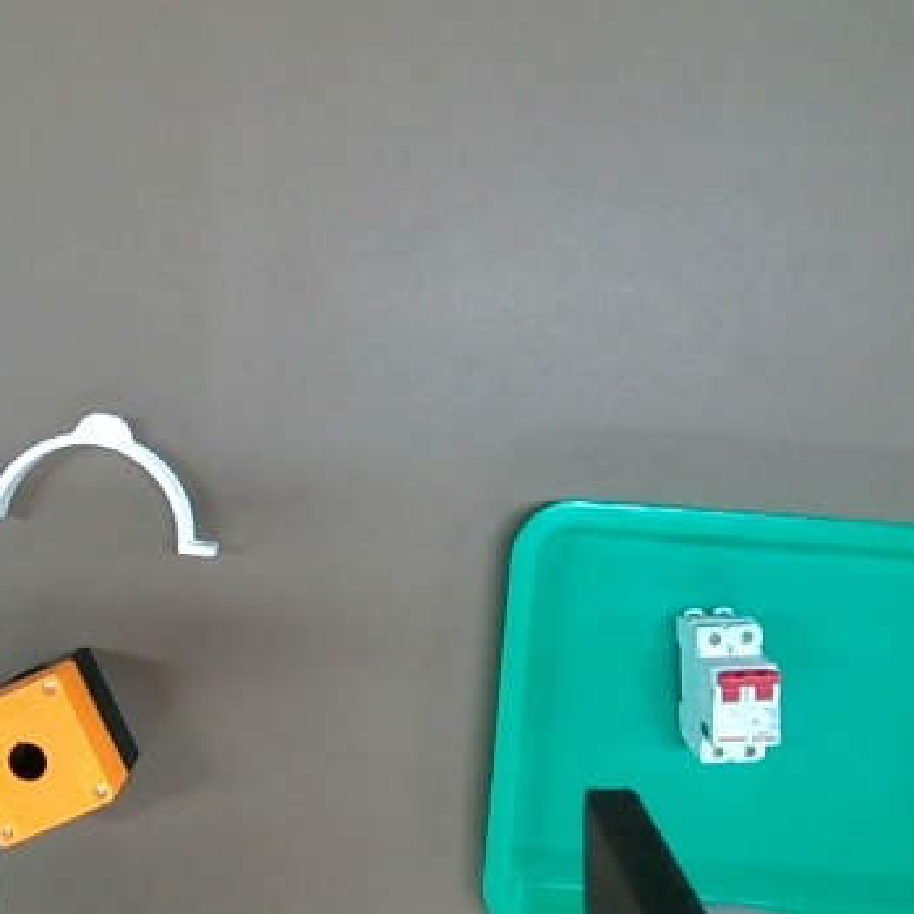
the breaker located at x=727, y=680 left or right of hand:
right
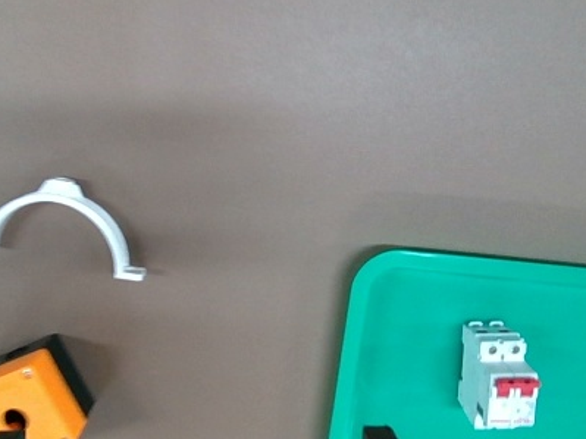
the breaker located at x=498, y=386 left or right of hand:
right
